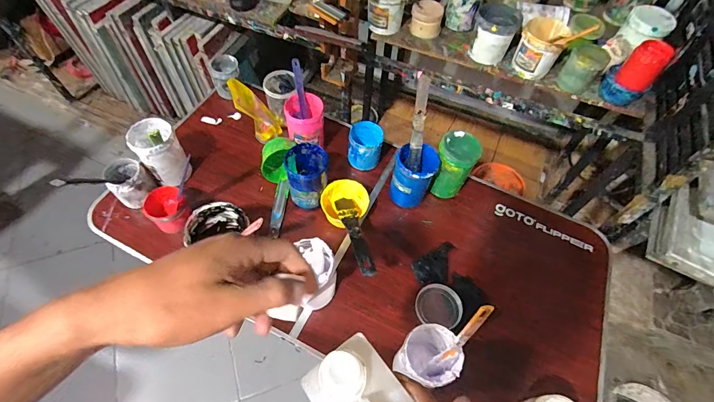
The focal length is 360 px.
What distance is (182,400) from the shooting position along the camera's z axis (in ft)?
4.11

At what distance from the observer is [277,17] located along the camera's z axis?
1203 millimetres

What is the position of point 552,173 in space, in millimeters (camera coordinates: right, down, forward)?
(924, -131, 1687)

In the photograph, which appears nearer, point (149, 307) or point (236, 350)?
point (149, 307)

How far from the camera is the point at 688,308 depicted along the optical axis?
130.1 centimetres

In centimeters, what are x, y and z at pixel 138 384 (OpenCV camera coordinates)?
(-77.2, 64.9, 126.0)

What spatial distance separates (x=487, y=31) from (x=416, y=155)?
44.6 cm

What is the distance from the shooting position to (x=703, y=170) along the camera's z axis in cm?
71.8

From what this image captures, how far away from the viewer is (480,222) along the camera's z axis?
92.3 centimetres

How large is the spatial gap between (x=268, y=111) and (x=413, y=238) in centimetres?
52.6

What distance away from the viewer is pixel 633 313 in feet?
4.61

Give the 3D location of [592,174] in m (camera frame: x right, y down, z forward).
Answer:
(0.953, -0.108, 1.446)

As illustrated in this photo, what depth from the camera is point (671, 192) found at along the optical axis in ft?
2.55

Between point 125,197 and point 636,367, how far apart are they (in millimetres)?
1819

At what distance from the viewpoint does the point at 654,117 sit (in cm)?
98.6

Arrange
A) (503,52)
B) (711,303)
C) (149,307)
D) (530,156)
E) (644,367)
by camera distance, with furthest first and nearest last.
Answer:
(530,156)
(644,367)
(711,303)
(503,52)
(149,307)

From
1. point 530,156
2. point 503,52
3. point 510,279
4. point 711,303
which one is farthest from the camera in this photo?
point 530,156

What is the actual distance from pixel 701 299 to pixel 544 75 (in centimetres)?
97.7

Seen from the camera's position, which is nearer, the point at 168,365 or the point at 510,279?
the point at 510,279

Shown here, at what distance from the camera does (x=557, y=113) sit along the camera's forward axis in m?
1.00

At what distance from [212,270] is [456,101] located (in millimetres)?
1800

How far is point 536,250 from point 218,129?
91.8 cm
